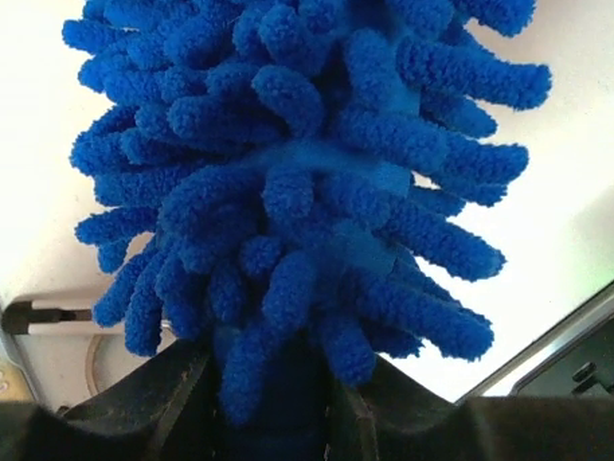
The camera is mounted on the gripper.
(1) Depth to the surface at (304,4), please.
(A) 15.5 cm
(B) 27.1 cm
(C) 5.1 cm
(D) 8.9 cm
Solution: D
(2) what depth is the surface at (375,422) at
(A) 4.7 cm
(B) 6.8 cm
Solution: B
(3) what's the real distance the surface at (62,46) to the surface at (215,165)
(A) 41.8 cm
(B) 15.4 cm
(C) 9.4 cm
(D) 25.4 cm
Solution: A
